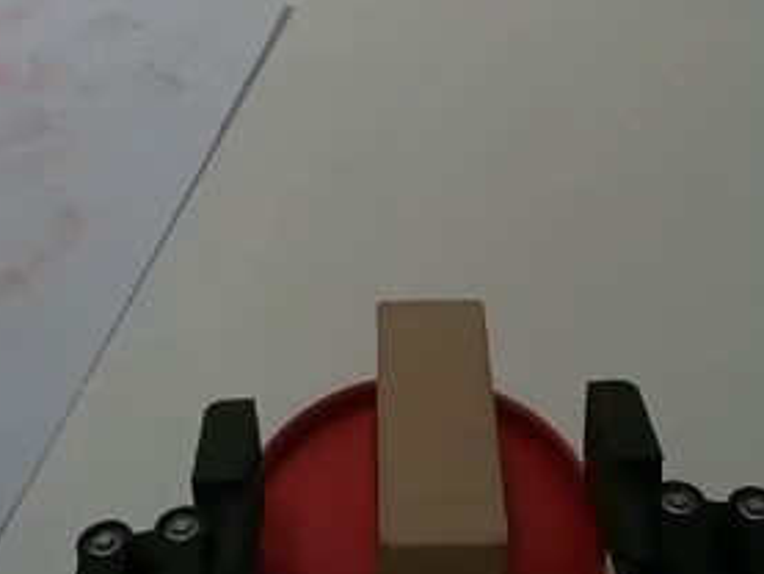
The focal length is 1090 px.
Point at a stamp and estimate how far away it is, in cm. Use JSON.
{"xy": [437, 462], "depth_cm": 15.7}
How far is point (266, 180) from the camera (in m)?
0.265
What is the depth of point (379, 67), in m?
0.299
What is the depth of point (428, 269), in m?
0.243
